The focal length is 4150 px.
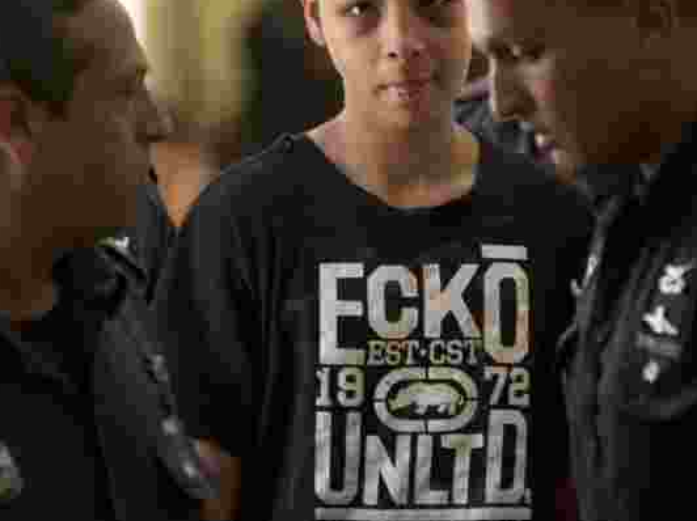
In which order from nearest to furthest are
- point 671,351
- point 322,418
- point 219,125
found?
point 671,351, point 322,418, point 219,125

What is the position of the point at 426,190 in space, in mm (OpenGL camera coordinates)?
(95, 85, -5039)

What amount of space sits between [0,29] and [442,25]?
5.18 ft

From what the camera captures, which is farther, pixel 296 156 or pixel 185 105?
pixel 185 105

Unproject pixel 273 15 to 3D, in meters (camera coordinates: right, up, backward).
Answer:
(-0.32, 1.03, -17.37)

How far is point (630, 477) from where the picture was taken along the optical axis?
3746 millimetres

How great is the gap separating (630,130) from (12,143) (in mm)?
594

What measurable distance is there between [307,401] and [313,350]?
0.06 meters

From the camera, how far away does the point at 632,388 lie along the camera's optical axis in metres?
3.73

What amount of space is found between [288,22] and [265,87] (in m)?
0.42

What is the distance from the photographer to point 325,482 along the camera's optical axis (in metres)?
4.82

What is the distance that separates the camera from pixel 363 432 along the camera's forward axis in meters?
4.84

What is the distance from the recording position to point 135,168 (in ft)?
12.5

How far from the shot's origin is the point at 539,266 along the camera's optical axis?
4.97m

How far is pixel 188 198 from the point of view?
16822mm

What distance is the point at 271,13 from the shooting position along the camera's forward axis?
57.0ft

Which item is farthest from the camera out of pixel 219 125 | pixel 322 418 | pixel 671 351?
pixel 219 125

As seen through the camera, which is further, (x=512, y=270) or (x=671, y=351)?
(x=512, y=270)

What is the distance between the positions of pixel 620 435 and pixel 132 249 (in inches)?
63.0

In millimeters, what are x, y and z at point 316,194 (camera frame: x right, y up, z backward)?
(-39, 80, -5003)

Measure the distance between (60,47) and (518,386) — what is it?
1306 mm

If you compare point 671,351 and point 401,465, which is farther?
point 401,465

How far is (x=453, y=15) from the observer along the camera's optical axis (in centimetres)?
524
